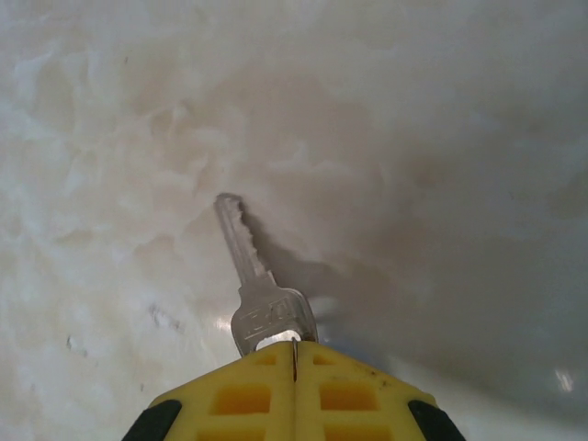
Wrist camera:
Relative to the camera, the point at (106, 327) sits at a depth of 139 millimeters.
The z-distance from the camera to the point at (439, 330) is 93 millimeters.
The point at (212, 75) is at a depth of 105 millimeters.
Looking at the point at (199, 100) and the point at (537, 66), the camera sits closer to the point at (537, 66).
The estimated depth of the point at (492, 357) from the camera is 89 millimeters.
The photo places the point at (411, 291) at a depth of 94 millimeters.
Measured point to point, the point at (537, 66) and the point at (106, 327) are 158 millimeters apart.
